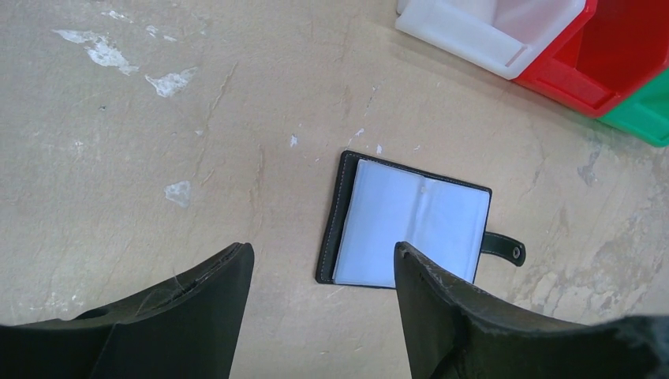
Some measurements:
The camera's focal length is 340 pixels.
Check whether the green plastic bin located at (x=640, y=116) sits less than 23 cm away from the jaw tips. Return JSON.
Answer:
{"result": false}
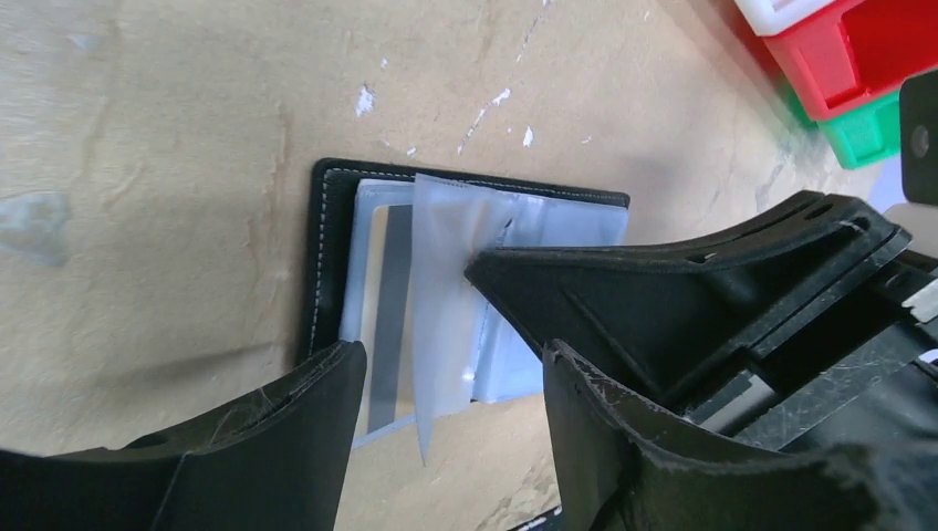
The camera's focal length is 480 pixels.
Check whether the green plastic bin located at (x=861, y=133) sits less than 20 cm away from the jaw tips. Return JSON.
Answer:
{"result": false}
